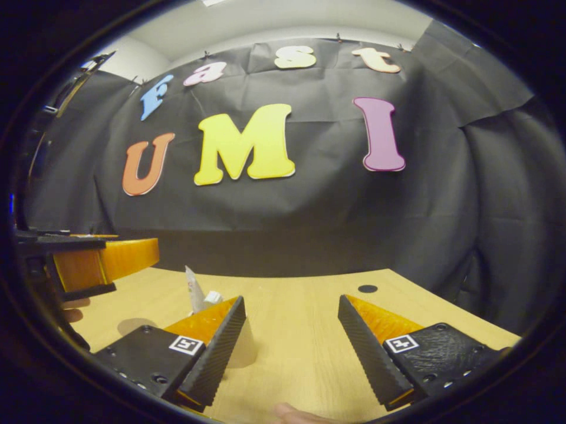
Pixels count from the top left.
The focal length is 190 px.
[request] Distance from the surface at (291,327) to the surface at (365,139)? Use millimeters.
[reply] Around 613 millimeters.
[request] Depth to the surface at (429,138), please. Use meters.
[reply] 0.475 meters or so.
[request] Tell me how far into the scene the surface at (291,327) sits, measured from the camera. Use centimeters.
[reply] Depth: 29.5 centimeters.
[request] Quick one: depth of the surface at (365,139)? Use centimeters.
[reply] I'd estimate 51.8 centimeters.
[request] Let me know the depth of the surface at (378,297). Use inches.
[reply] The depth is 14.7 inches.
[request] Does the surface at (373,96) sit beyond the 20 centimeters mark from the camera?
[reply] Yes
